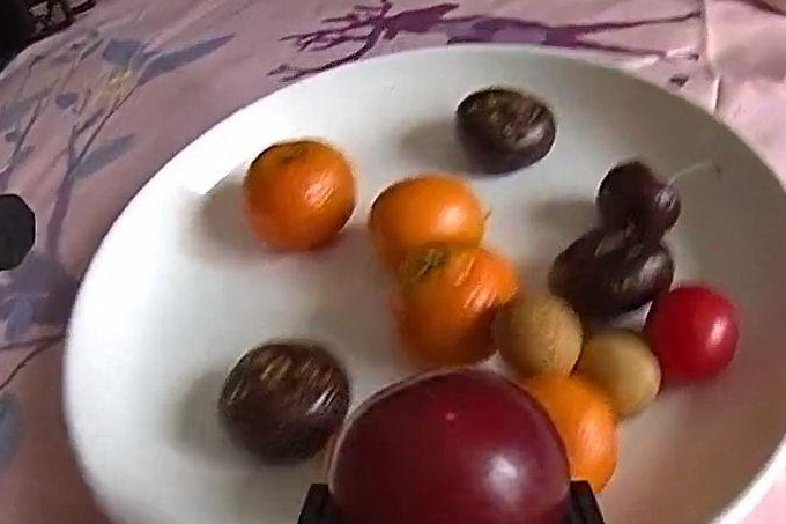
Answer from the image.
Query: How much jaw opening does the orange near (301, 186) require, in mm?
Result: 43 millimetres
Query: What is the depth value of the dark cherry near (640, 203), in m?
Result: 0.238 metres
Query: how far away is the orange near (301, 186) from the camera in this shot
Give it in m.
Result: 0.253 metres
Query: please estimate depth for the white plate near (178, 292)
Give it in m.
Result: 0.261 metres
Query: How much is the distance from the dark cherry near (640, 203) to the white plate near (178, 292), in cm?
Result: 17.5 centimetres
